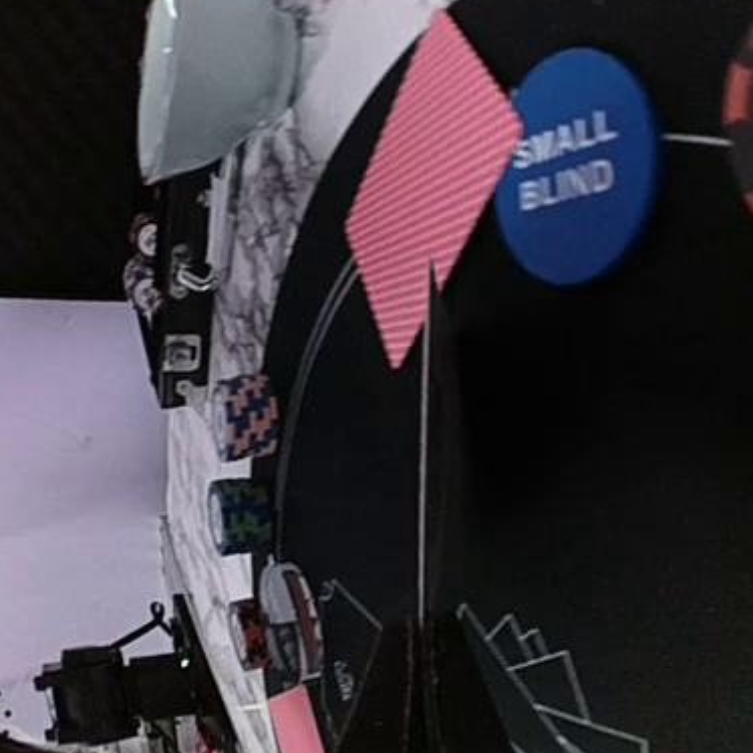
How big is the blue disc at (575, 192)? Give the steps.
True size: about 4.7 cm
Endpoints: (558, 285), (602, 53)
Size in pixels = sqrt((602 - 558)^2 + (285 - 53)^2) = 236 px
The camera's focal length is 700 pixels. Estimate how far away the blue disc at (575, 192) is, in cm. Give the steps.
Distance = focal length * true size / size in pixels = 700 * 4.7 / 236 = 13.9 cm
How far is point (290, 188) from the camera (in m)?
0.307
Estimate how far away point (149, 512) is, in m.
0.723
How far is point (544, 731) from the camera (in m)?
0.142
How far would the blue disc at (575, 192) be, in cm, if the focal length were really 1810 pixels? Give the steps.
Distance = focal length * true size / size in pixels = 1810 * 4.7 / 236 = 36.0 cm
